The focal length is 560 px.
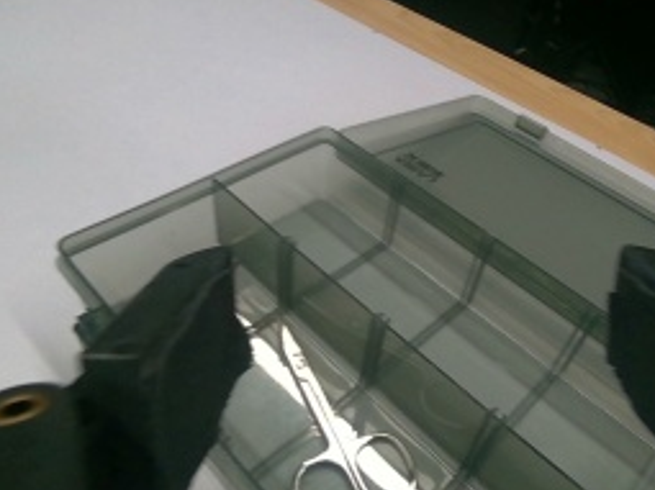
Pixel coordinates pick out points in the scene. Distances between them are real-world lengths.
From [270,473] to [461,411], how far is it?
66mm

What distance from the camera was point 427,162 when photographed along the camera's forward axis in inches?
12.07

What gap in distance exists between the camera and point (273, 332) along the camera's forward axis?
227 millimetres

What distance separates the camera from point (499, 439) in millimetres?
164

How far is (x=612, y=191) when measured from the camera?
0.307 metres

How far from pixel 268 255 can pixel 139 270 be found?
54mm

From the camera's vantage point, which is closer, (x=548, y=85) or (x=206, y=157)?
(x=206, y=157)

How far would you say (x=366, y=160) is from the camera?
256 millimetres

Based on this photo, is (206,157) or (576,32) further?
(576,32)

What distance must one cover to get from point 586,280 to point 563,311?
64mm

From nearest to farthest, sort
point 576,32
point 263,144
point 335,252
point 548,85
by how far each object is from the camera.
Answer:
point 335,252
point 263,144
point 548,85
point 576,32

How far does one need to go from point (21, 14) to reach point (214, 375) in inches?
16.86

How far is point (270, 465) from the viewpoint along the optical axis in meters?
0.188

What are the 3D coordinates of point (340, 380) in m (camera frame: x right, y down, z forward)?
(0.005, 0.052, 0.212)

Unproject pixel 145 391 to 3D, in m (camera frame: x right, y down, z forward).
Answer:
(-0.020, 0.016, 0.063)

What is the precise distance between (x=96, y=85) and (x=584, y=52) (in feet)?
5.688

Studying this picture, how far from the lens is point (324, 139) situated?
0.266 meters

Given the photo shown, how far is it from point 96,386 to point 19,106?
0.320 meters

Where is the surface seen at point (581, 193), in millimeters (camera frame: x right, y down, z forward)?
(144, -29, 304)

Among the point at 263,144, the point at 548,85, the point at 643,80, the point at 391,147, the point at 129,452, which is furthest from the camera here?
the point at 643,80

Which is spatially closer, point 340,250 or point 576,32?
point 340,250

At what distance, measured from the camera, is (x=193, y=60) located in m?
0.388

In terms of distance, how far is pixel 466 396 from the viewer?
0.167 m
